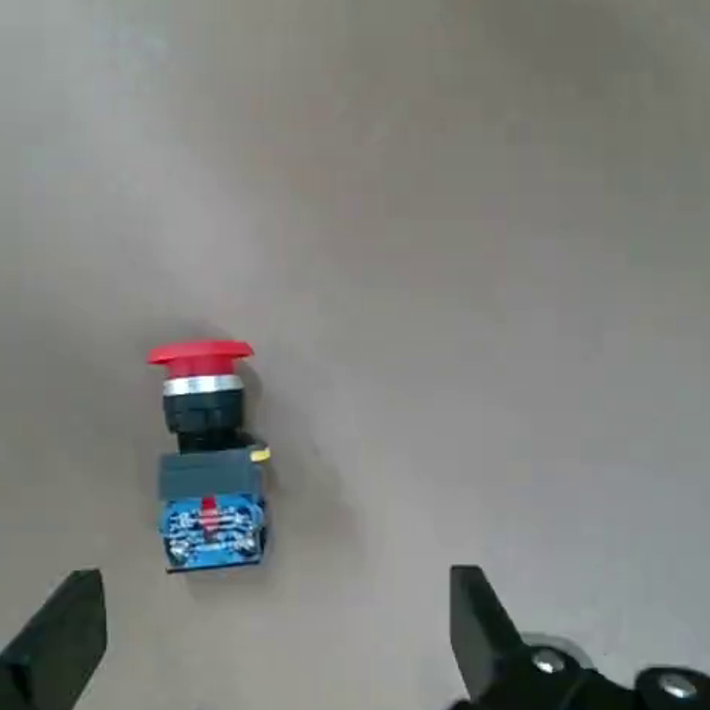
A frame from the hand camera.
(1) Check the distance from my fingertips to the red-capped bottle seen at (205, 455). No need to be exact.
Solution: Looks like 2 in.
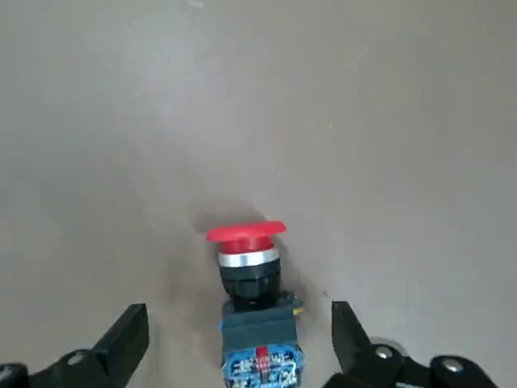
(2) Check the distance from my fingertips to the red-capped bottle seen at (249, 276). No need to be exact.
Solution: Looks like 1 in.
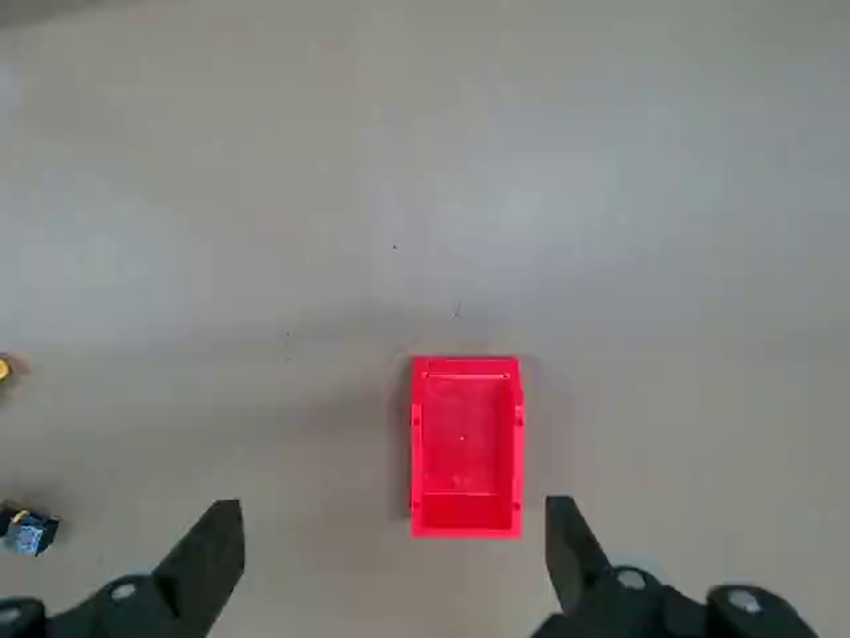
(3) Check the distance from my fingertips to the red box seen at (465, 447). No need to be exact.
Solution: Looks like 17 in.
